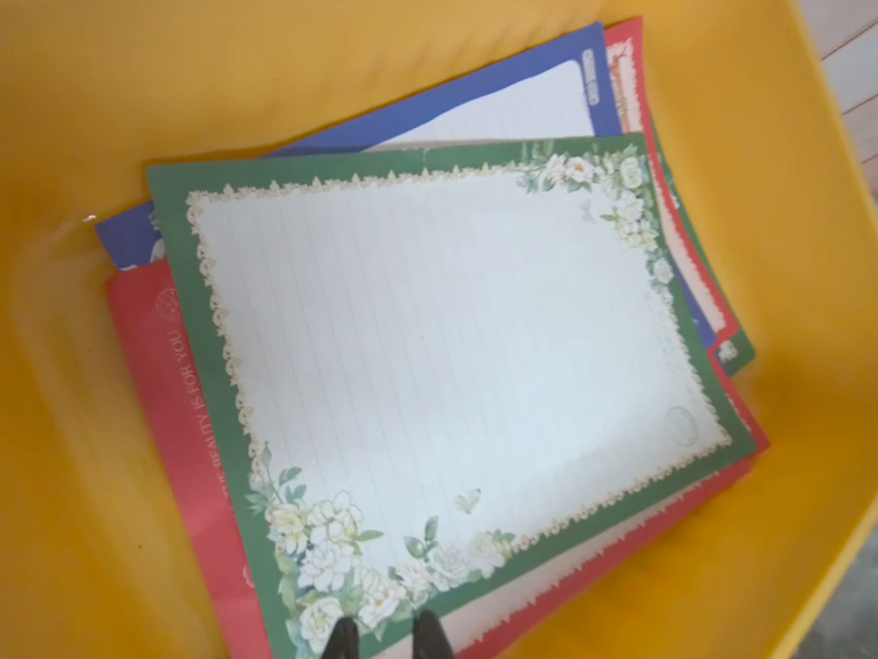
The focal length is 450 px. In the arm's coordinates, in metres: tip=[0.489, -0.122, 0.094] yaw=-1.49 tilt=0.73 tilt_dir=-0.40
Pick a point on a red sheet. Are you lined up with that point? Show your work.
Red sheet: at (172, 410)
Going straight down, the gripper lands at: (315, 564)
Offset right in the image: about -0.047 m
Offset up in the image: about 0.047 m
Image right, in the arm's axes = (cos(yaw), sin(yaw)) = (cos(-1.49), sin(-1.49)) = (0.081, -0.997)
Image up, in the arm's axes = (-sin(yaw), cos(yaw)) = (0.997, 0.081)
Move = offset right * image right + offset up * image up = -0.047 * (0.081, -0.997) + 0.047 * (0.997, 0.081) = (0.043, 0.051) m
New position = tip + move = (0.489, -0.122) + (0.043, 0.051) = (0.532, -0.071) m
Length of the move = sqrt(0.043^2 + 0.051^2) = 0.067 m
Lined up (within 0.02 m)? 0.067 >= 0.02, so no
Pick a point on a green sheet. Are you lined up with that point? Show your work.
Green sheet: at (452, 355)
Going straight down, the gripper lands at: (315, 564)
Offset right in the image: about 0.053 m
Offset up in the image: about 0.070 m
Image right, in the arm's axes = (cos(yaw), sin(yaw)) = (cos(-1.49), sin(-1.49)) = (0.081, -0.997)
Image up, in the arm's axes = (-sin(yaw), cos(yaw)) = (0.997, 0.081)
Move = offset right * image right + offset up * image up = 0.053 * (0.081, -0.997) + 0.070 * (0.997, 0.081) = (0.074, -0.047) m
New position = tip + move = (0.489, -0.122) + (0.074, -0.047) = (0.563, -0.169) m
Length of the move = sqrt(0.074^2 + (-0.047)^2) = 0.088 m
Lined up (within 0.02 m)? 0.088 >= 0.02, so no
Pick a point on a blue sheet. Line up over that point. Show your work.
Blue sheet: at (452, 95)
Going straight down, the gripper lands at: (315, 564)
Offset right in the image: about 0.050 m
Offset up in the image: about 0.171 m
Image right, in the arm's axes = (cos(yaw), sin(yaw)) = (cos(-1.49), sin(-1.49)) = (0.081, -0.997)
Image up, in the arm's axes = (-sin(yaw), cos(yaw)) = (0.997, 0.081)
Move = offset right * image right + offset up * image up = 0.050 * (0.081, -0.997) + 0.171 * (0.997, 0.081) = (0.175, -0.036) m
New position = tip + move = (0.489, -0.122) + (0.175, -0.036) = (0.664, -0.158) m
Length of the move = sqrt(0.175^2 + (-0.036)^2) = 0.179 m
Already lined up (within 0.02 m)? 0.179 >= 0.02, so no
